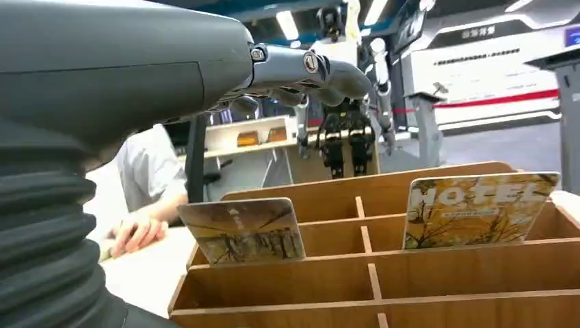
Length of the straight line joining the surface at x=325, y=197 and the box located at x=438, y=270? Approximately 6.5 centimeters
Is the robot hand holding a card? No, the robot hand isn't holding a card.
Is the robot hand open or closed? The robot hand is open, with its fingers extended.
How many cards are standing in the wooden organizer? Two cards
